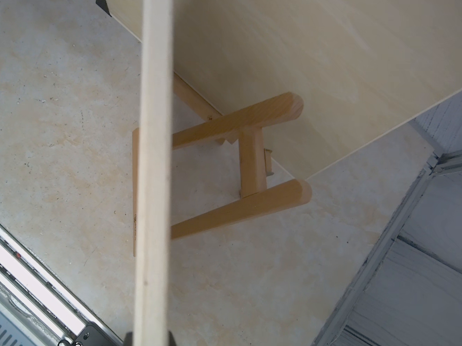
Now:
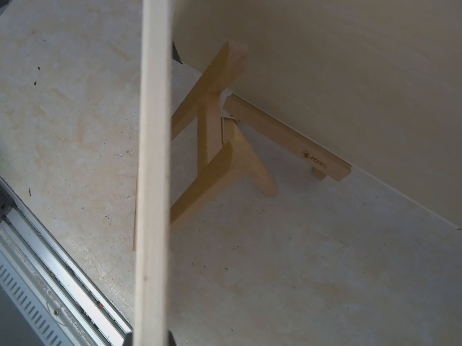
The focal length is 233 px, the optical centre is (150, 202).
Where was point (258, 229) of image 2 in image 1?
[172, 182]
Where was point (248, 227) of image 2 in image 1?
hidden
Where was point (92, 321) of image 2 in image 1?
[8, 272]
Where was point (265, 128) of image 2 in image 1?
[182, 94]
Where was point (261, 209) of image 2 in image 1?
[175, 165]
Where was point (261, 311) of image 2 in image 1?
[170, 250]
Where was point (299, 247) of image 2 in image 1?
[202, 198]
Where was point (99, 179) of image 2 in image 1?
[18, 124]
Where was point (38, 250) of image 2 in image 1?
out of view
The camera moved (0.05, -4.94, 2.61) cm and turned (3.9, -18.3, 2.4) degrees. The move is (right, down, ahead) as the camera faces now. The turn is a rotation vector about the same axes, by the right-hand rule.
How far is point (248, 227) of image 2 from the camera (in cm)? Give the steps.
In image 1: hidden, so can't triangulate
Estimated depth ≈ 36.8 cm
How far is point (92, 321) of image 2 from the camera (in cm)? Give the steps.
In image 1: (8, 272)
Lens distortion: small, but non-square pixels can throw off triangulation
Estimated depth ≈ 40.4 cm
